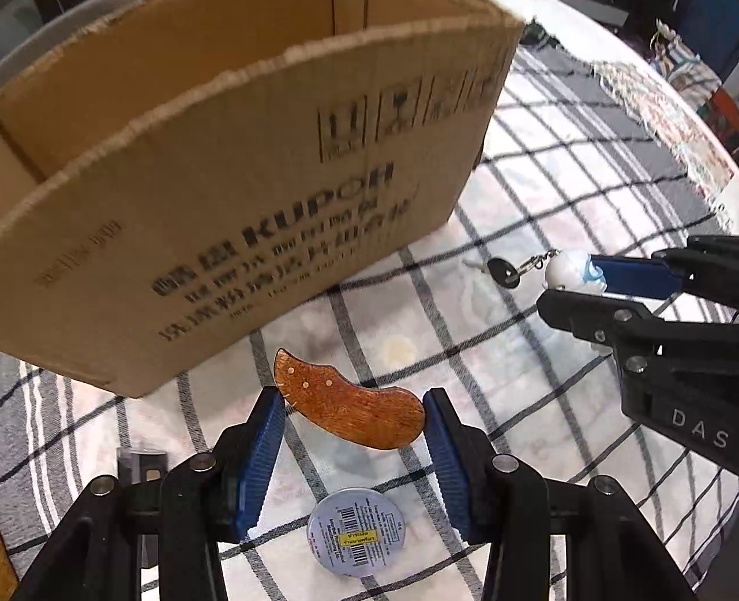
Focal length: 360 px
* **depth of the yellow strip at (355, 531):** 5.8 inches
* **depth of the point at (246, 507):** 2.7 inches
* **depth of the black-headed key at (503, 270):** 8.6 inches
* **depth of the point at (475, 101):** 4.8 inches
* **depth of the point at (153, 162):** 2.7 inches
